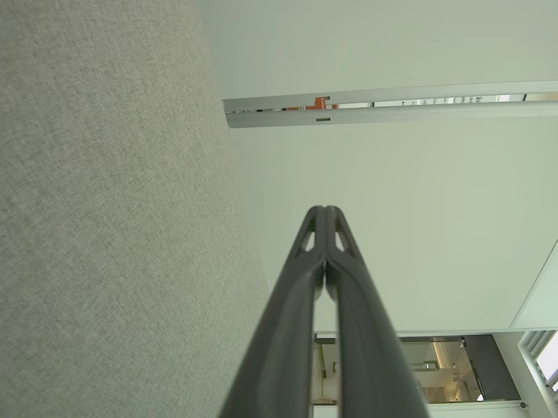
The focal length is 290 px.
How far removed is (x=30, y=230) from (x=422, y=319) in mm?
1253

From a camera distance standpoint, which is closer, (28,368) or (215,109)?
(28,368)

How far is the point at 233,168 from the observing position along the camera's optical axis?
1.334 ft

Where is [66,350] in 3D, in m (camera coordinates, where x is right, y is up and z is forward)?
(-0.115, -0.077, 0.165)

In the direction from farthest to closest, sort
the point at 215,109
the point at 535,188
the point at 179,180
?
the point at 535,188 → the point at 215,109 → the point at 179,180

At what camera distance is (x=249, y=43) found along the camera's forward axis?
620 millimetres

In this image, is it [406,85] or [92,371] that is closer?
[92,371]

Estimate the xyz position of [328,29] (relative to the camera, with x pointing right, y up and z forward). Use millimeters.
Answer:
(104, 382, 576)

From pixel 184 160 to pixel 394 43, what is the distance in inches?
21.28

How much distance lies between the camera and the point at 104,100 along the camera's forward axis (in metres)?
0.187

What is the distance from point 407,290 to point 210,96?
97.0 cm

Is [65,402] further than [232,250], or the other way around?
[232,250]

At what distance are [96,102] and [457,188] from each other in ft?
2.722

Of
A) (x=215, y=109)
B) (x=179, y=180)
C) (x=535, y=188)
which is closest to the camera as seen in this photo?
(x=179, y=180)

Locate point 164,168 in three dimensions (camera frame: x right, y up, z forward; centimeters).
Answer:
(-9.4, 3.4, 24.6)

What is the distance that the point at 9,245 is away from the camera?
13.9 centimetres

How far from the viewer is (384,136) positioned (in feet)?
2.258

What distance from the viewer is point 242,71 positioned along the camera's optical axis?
65.9 centimetres

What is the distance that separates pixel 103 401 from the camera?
7.34 inches

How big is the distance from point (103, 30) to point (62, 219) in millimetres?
122

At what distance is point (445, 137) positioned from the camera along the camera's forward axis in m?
0.663

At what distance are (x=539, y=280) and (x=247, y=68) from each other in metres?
1.165

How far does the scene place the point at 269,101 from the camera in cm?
68.9
